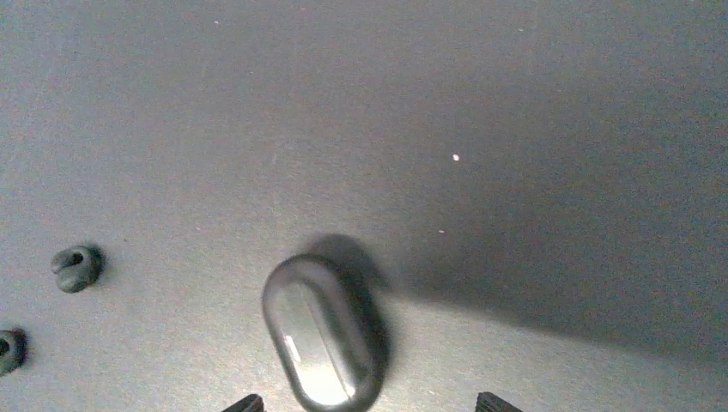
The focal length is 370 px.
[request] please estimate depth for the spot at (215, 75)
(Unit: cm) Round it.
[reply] About 20 cm.
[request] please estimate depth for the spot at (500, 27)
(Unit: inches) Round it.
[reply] About 6 in.
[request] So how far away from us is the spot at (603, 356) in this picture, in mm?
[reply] About 132 mm.
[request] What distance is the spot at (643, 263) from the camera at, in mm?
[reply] About 131 mm.
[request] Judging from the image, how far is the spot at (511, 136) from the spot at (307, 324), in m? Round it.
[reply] About 0.11 m.
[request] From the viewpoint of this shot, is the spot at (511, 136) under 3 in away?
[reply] No.
